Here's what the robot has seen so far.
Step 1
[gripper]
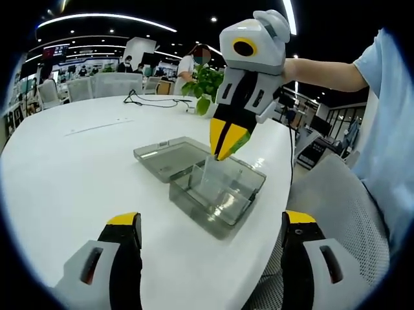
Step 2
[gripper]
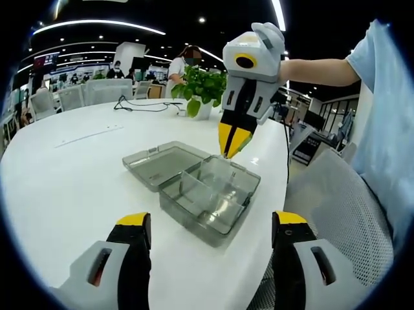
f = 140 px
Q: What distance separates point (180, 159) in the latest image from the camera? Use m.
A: About 0.293 meters
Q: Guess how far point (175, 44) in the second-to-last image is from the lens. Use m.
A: About 4.050 meters
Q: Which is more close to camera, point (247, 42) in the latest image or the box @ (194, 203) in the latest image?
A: Point (247, 42) in the latest image
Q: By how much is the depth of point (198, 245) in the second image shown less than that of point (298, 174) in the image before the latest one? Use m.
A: 2.030 meters
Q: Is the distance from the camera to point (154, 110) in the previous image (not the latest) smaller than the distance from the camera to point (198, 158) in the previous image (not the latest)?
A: Nope
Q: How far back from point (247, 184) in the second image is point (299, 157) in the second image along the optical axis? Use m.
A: About 2.362 meters
